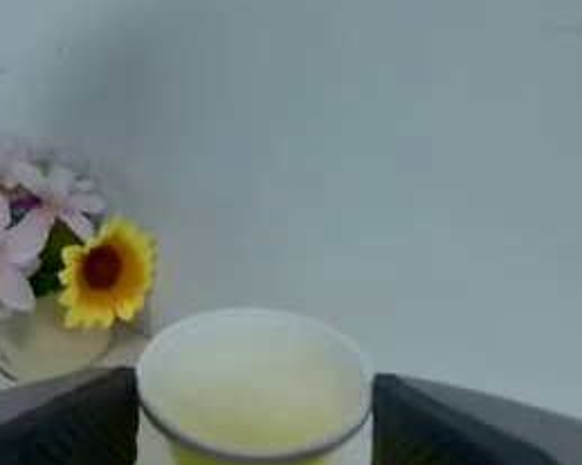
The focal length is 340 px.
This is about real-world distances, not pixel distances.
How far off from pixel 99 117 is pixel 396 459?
0.313m

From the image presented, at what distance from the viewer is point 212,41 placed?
198mm

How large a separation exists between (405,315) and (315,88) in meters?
0.139

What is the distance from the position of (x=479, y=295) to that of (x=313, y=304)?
98 millimetres

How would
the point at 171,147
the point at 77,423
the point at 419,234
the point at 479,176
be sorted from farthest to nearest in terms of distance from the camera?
the point at 171,147 > the point at 419,234 > the point at 479,176 > the point at 77,423

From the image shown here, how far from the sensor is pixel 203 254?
0.248 meters

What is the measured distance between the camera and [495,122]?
0.484ft

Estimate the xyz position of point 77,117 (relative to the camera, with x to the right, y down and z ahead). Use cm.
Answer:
(-20.4, -10.9, 27.7)

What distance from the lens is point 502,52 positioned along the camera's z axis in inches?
5.38

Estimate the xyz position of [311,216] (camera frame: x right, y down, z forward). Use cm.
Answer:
(1.2, -0.9, 20.3)

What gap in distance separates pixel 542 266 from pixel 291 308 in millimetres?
150

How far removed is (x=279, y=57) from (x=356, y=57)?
0.150 feet

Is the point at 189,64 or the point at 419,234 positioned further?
the point at 189,64

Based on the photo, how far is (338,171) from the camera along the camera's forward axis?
18.8 cm

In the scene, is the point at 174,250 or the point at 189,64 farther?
the point at 174,250

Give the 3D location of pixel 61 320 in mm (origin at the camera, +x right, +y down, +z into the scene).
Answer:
(-173, 70, 223)

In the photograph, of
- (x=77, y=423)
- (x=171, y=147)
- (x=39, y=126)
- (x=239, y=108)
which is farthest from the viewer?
(x=39, y=126)

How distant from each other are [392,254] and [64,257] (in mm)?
201

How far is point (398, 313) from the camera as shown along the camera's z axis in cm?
19.4

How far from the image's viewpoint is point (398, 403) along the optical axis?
0.262ft

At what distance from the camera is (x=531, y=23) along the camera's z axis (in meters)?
0.127

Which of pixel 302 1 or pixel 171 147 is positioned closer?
pixel 302 1

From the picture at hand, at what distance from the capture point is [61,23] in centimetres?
25.7
